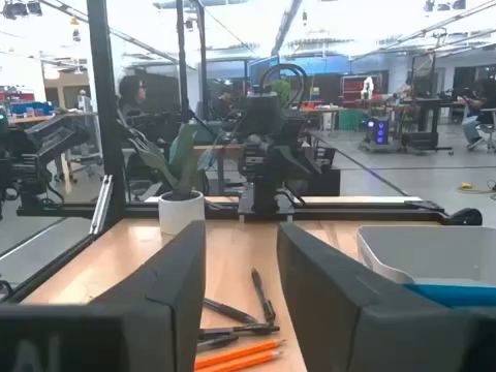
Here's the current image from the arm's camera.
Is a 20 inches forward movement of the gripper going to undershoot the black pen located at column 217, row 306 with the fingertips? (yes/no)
no
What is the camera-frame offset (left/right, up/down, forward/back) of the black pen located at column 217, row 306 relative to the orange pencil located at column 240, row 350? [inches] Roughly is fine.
1 inch left, 1 inch up, 3 inches forward
